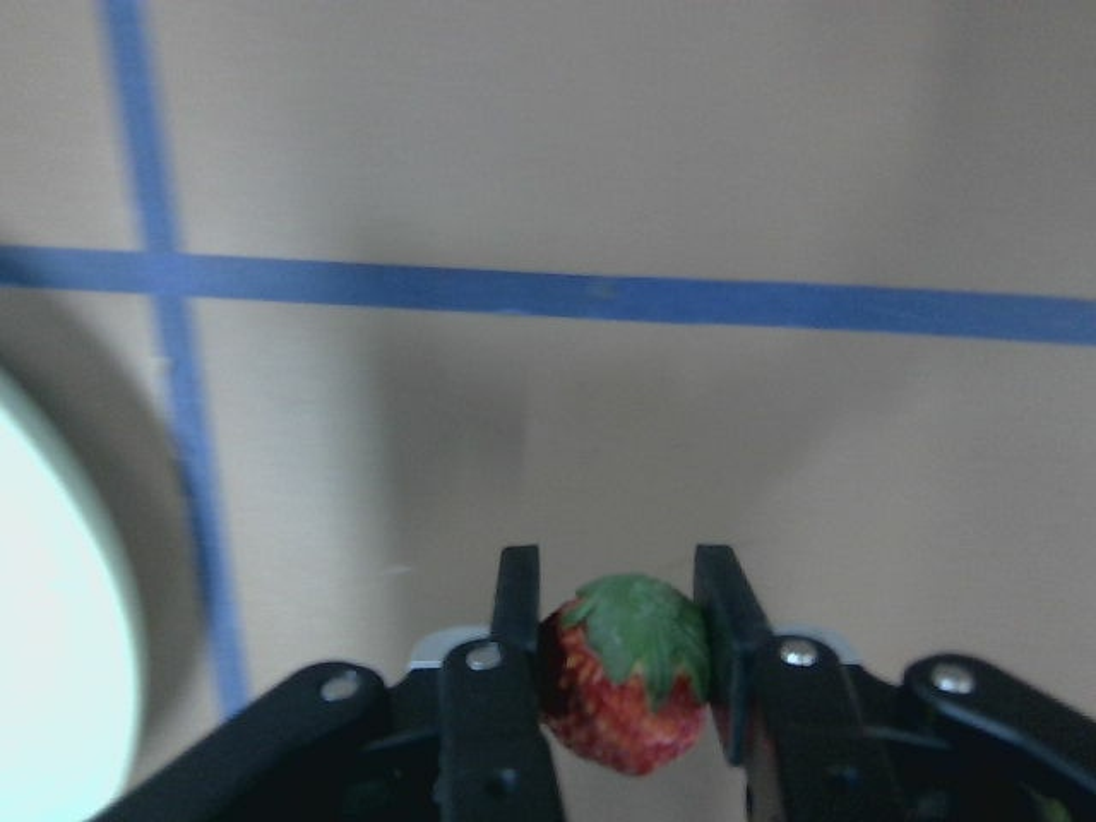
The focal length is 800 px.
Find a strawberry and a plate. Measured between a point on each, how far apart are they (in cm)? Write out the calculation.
Strawberry: at (622, 655), depth ≈ 12.4 cm
Plate: at (71, 615), depth ≈ 19.7 cm
Gap across the image ≈ 13.1 cm
Depth gap = 19.7 − 12.4 = 7.3 cm
Distance = √(gap across the image² + depth gap²) = √(13.1² + 7.3²) = 15.0 cm
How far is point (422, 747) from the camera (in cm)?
8.5
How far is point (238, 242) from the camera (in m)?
0.171
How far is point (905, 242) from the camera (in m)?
0.160
